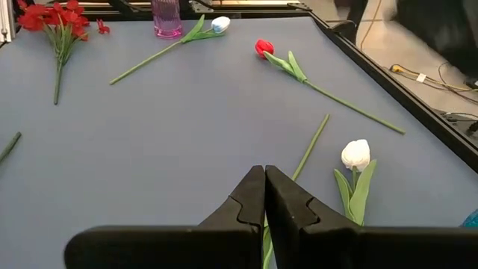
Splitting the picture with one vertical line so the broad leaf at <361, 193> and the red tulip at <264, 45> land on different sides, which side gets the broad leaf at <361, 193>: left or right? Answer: right
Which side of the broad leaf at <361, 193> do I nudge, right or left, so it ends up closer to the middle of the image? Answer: right
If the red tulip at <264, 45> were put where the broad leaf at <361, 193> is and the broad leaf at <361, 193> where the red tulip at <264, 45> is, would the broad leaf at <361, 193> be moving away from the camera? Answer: yes
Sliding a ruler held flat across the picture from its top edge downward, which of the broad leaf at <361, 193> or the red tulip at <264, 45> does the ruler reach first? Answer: the red tulip
